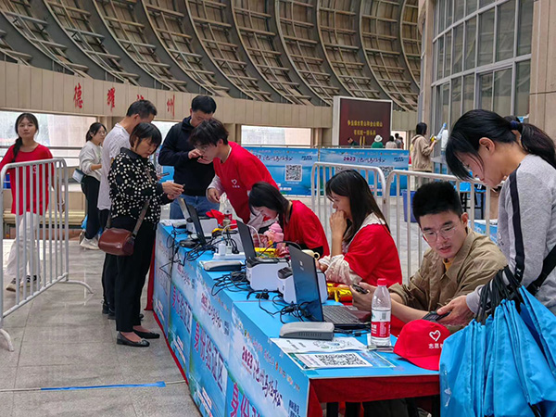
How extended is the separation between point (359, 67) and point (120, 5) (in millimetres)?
10047

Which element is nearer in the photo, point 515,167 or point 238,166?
point 515,167

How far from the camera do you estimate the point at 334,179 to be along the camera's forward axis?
3121 mm

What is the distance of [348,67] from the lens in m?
26.3

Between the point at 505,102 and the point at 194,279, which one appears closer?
the point at 194,279

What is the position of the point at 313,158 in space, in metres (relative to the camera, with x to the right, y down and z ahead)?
(0.63, -0.88, 12.30)

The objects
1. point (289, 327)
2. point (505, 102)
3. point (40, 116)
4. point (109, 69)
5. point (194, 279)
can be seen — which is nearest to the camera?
point (289, 327)

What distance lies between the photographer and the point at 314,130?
25.1 m

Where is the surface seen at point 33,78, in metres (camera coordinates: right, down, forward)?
(-4.58, -2.44, 13.00)

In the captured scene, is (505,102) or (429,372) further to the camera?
(505,102)

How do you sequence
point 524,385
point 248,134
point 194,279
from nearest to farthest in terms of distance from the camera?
1. point 524,385
2. point 194,279
3. point 248,134

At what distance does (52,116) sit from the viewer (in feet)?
48.1

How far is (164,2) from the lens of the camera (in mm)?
21375

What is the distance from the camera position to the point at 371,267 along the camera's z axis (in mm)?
3012

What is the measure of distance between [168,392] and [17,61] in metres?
11.1

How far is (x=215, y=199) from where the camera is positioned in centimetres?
471

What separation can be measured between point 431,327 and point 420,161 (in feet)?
27.8

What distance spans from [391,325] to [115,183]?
6.76ft

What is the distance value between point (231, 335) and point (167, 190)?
6.16 ft

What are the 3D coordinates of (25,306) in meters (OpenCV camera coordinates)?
(-1.95, 0.76, 5.36)

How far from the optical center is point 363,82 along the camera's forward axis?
86.6 ft

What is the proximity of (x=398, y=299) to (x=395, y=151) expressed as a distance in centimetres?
957

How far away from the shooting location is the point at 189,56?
71.1 feet
